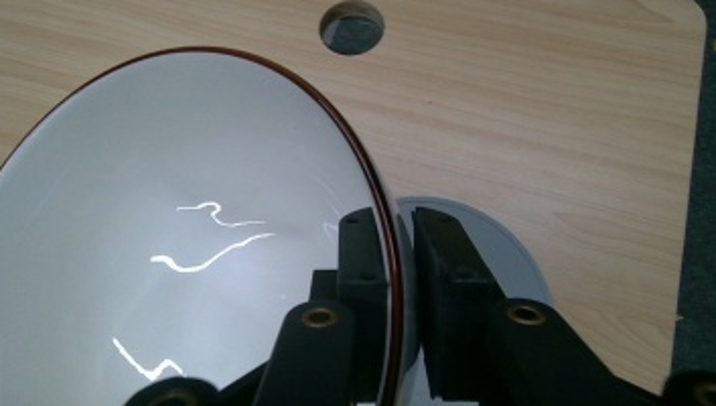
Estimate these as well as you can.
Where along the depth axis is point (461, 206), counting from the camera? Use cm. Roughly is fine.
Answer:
29
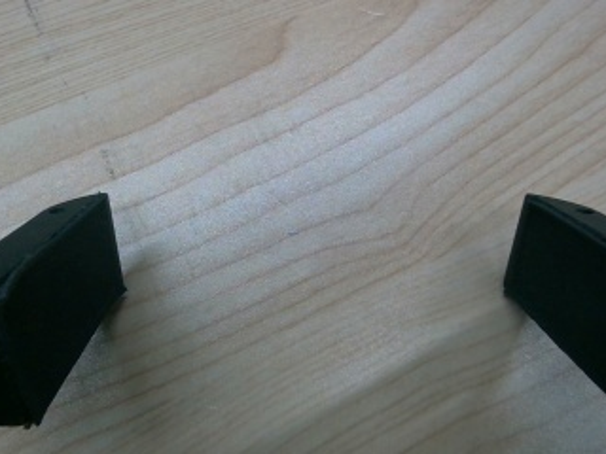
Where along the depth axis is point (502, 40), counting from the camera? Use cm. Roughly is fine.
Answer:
14
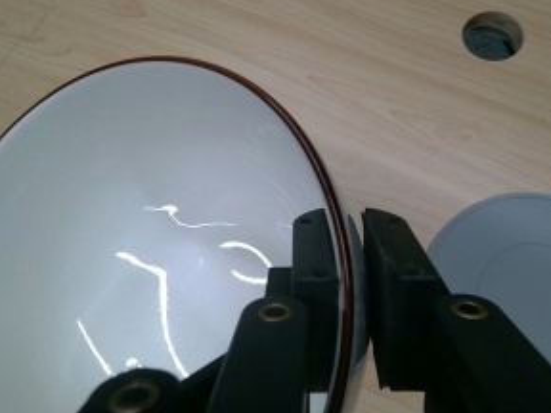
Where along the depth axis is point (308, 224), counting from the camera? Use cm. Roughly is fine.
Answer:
10
